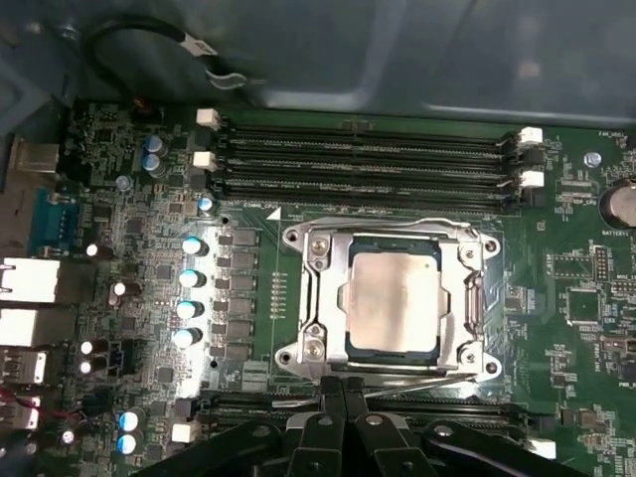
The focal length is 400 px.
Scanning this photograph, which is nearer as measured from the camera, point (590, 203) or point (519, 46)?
point (519, 46)

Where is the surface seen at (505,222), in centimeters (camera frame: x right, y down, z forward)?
(9.1, -1.0, 18.9)

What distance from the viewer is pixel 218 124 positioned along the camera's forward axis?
0.18 metres

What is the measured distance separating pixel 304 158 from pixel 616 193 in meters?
0.15

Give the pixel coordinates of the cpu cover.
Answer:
(316, 299)

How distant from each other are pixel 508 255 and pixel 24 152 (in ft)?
0.72

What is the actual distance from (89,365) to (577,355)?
218mm

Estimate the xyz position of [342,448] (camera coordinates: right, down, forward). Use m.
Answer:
(0.007, 0.052, 0.099)

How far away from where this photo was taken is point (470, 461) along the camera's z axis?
0.10m

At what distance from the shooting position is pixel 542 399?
0.585 feet

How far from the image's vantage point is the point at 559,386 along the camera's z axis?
0.586 feet

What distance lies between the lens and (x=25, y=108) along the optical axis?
0.453 ft

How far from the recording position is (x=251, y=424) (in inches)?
4.22

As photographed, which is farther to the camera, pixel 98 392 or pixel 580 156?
pixel 580 156

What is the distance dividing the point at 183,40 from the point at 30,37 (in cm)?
4.9

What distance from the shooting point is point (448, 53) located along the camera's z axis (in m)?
0.15

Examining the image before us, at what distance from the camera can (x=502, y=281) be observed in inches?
7.28
